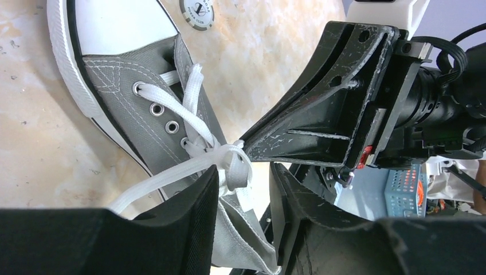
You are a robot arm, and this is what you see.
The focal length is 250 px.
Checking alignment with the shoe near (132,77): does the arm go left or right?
left

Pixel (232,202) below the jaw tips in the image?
yes

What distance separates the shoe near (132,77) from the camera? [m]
0.147 metres

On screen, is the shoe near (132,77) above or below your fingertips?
above

